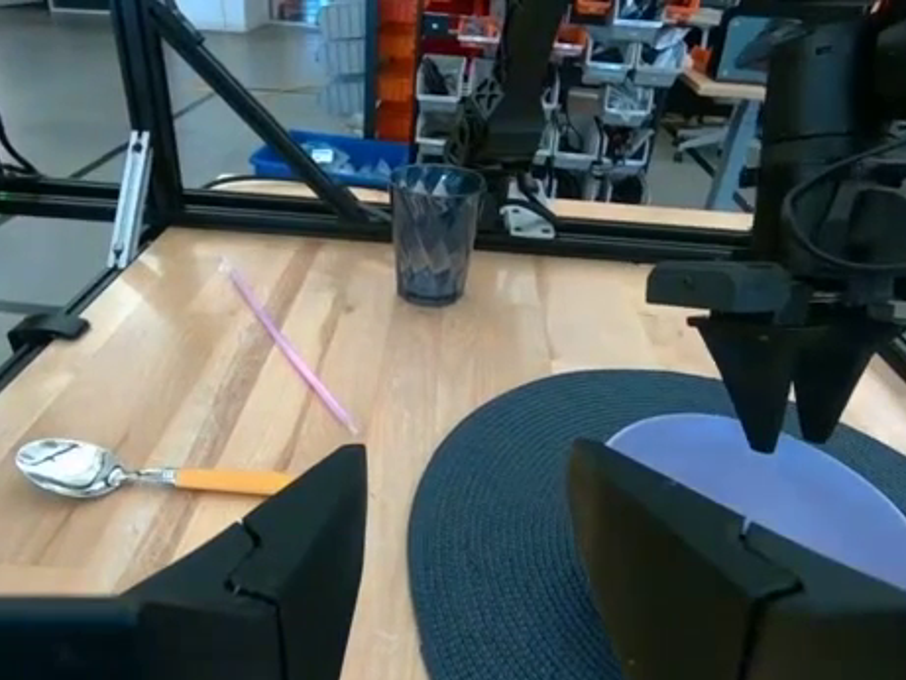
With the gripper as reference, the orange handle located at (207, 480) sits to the left.
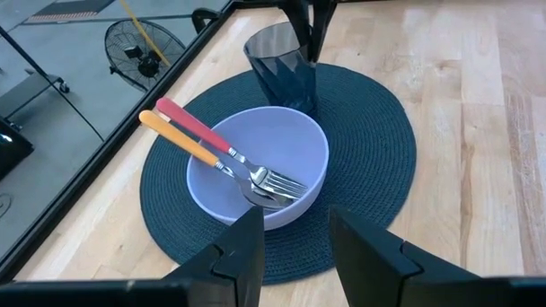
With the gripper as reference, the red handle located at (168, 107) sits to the left.
